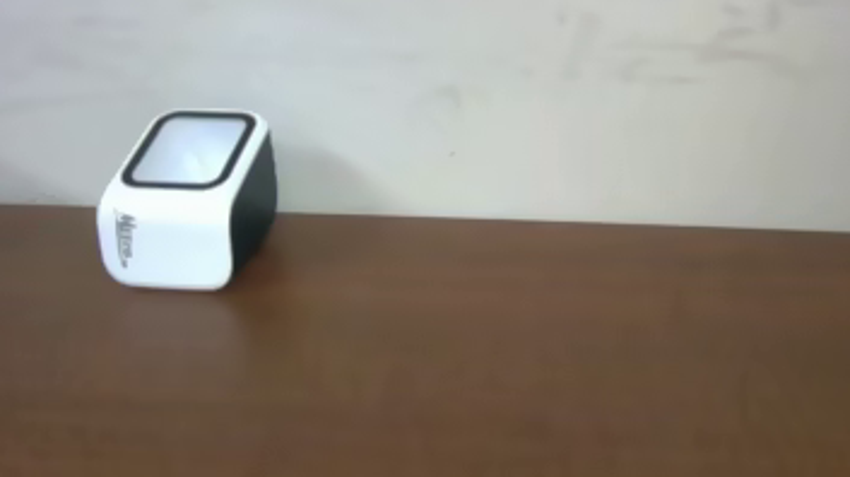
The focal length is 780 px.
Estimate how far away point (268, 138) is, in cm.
56.4
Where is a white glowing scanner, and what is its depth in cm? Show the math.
Location: (191, 198)
Edge pixels: (102, 199), (275, 199)
Apparent size = 275 − 102 = 173 px
Actual size ≈ 11.6 cm
Distance from the camera = focal length × actual size / apparent size = 780 × 11.6 / 173 = 52.3 cm
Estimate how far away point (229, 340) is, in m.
0.469
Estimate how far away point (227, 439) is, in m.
0.387
